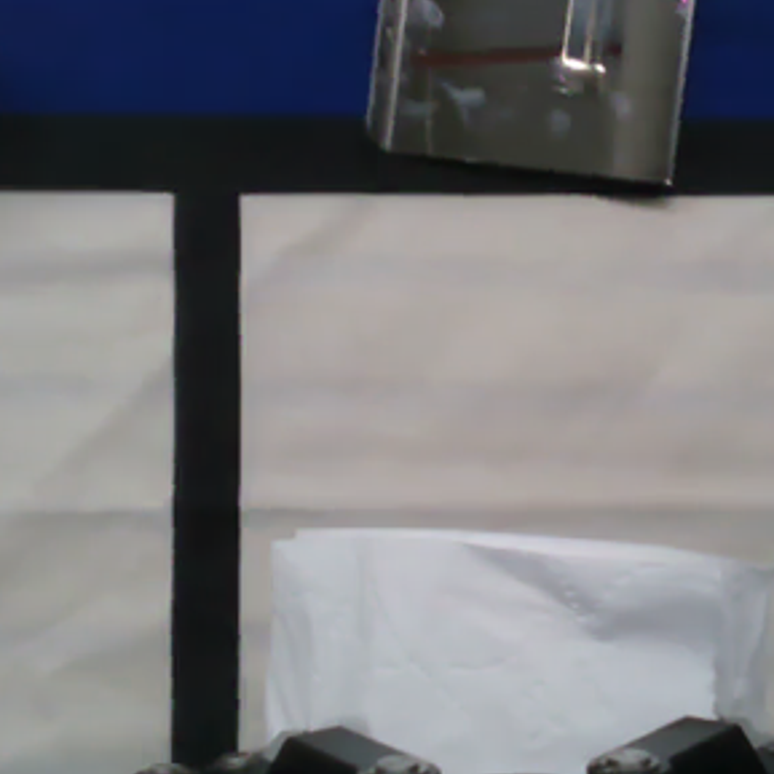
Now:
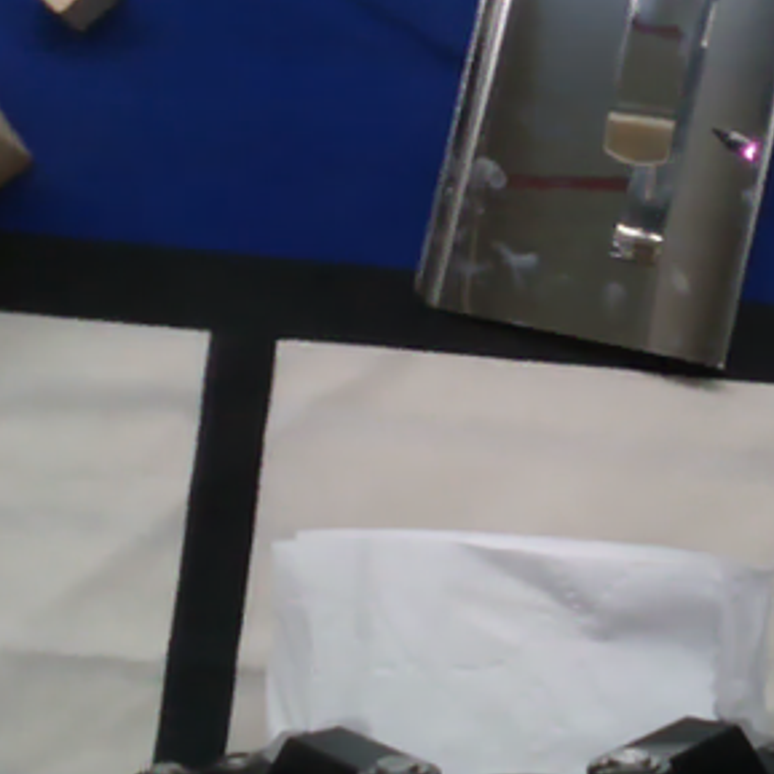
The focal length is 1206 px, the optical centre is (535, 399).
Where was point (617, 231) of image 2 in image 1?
[561, 64]
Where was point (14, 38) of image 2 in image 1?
out of view
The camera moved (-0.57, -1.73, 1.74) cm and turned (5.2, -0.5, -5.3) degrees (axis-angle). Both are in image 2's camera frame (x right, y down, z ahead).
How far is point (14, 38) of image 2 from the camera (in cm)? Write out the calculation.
In image 1: out of view, so can't triangulate
Depth by eye ≈ 33.9 cm
